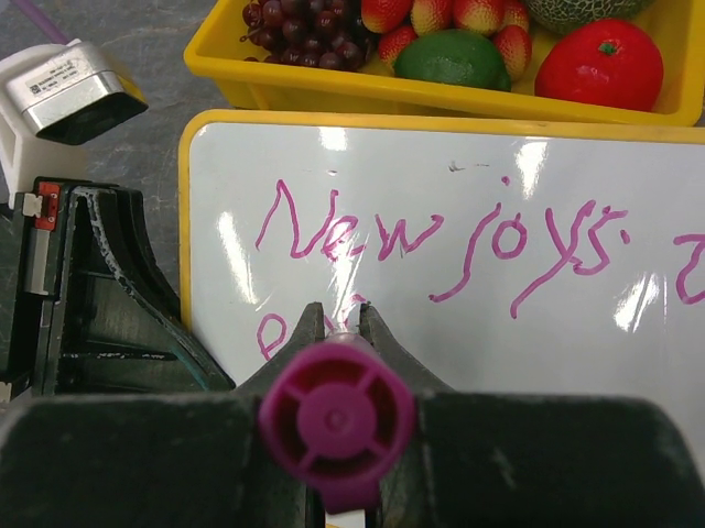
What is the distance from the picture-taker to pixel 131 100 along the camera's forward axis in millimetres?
190

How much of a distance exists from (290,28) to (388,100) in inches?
4.56

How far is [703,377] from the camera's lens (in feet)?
0.538

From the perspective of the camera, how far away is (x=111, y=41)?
49.0 centimetres

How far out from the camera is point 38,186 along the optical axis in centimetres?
17.7

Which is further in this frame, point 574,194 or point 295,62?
point 295,62

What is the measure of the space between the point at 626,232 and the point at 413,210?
0.270 feet

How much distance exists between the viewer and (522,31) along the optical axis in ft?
1.075

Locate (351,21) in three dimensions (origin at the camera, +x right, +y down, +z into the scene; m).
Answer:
(0.001, -0.207, 0.363)

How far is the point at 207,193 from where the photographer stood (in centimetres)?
20.6

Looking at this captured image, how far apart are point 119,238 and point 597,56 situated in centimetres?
29.6

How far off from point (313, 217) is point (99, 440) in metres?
0.161

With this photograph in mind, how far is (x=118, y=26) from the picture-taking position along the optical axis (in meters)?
0.499

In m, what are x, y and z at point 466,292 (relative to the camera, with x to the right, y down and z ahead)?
(0.049, 0.012, 0.183)

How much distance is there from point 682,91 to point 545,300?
18.8 centimetres

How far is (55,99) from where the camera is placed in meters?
0.172

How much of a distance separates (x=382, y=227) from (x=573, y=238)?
7.7cm

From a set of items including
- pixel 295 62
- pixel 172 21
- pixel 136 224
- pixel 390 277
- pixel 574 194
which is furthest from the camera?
pixel 172 21

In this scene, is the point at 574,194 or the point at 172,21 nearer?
the point at 574,194

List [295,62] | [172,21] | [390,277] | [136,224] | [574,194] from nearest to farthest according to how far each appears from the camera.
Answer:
1. [574,194]
2. [390,277]
3. [136,224]
4. [295,62]
5. [172,21]

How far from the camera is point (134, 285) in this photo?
0.197 meters

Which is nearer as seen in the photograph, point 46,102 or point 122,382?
point 46,102

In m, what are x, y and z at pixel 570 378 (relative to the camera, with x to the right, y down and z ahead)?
(0.090, 0.047, 0.176)
